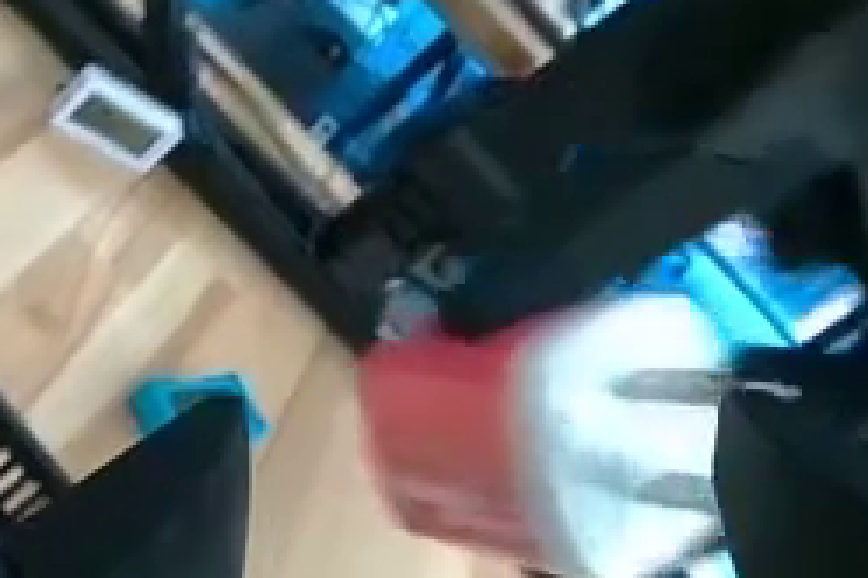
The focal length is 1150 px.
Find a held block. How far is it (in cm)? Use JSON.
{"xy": [537, 446], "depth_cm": 12.4}
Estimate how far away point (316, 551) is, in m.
0.538
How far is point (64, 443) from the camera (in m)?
0.459
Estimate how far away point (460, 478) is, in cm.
13.3
